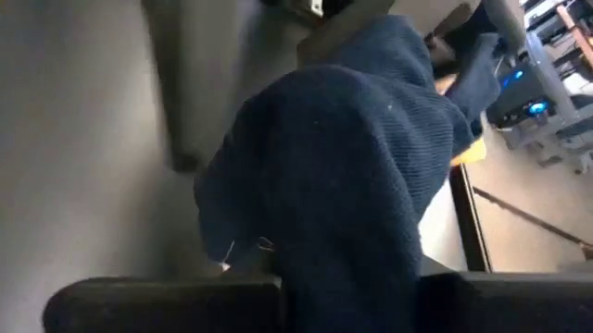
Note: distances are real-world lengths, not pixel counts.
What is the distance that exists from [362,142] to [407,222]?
2.1 cm

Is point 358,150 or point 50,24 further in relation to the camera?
point 50,24

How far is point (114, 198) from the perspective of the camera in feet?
0.82

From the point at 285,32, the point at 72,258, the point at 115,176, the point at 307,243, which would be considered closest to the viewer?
the point at 307,243

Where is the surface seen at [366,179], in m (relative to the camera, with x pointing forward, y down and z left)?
(0.070, 0.004, -0.017)

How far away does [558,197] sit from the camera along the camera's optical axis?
10.032 feet

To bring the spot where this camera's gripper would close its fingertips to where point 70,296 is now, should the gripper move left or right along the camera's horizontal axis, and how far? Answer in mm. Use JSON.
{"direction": "left", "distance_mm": 36}

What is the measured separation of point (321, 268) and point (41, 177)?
26.1 centimetres

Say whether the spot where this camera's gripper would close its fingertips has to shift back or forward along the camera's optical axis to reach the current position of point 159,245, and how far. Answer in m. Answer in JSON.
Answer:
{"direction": "forward", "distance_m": 0.144}

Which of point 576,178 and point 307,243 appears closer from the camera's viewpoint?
point 307,243

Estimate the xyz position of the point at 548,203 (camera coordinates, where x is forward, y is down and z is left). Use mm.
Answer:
(2876, 380, -2458)

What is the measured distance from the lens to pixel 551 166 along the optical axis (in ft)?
10.89

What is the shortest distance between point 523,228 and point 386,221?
3010mm

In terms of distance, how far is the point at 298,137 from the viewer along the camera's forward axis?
79 mm

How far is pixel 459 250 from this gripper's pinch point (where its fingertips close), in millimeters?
443

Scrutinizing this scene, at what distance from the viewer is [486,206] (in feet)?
7.39

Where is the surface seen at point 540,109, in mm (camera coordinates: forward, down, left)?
(2715, -496, -2245)

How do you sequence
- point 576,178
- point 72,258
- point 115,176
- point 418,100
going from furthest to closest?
point 576,178 > point 115,176 > point 72,258 > point 418,100

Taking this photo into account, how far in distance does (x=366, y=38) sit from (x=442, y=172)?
0.165ft

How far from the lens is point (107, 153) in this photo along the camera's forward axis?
0.26 meters

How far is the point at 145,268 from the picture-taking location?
0.788ft

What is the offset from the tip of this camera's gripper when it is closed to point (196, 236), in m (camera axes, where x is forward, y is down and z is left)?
(0.162, 0.047, 0.099)

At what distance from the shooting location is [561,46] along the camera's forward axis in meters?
3.13

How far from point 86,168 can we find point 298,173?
9.66 inches

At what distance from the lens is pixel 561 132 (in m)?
2.90

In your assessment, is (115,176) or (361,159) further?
(115,176)
